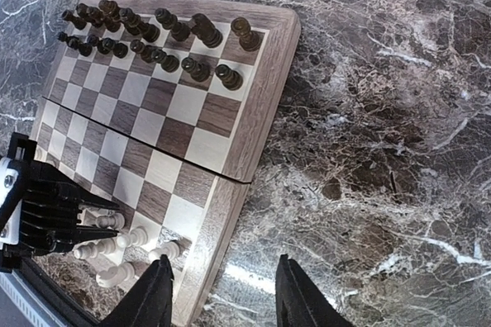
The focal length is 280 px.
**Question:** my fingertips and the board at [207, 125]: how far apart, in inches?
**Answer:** 5.6

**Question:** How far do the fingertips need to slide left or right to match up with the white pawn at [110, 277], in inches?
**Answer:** 3.7 to the left

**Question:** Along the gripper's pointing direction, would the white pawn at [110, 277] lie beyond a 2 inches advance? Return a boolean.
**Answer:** true

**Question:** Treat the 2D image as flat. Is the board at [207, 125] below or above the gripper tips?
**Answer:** above

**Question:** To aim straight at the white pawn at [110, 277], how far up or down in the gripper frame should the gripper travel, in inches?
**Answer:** 4.4 down

